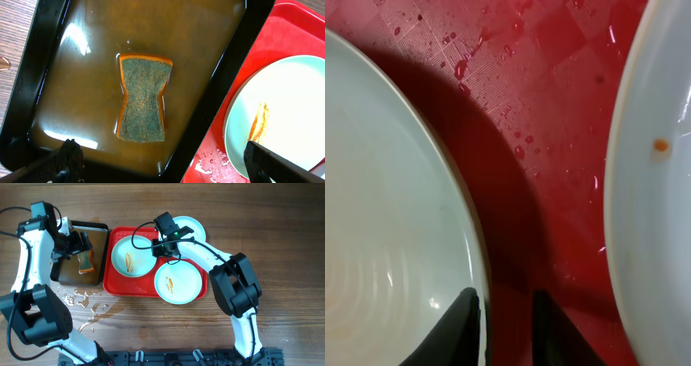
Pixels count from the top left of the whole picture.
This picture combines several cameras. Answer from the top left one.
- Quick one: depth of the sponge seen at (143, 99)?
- 16.9cm.
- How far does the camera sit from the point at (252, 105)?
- 22.3cm.
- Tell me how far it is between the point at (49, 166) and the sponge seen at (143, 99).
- 10.6cm.
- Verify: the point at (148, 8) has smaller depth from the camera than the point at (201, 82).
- Yes.
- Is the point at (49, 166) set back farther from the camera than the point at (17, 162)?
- No.
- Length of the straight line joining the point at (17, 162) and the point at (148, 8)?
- 20.5cm.
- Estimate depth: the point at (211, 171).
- 24.4cm.
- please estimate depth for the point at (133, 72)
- 16.0cm.
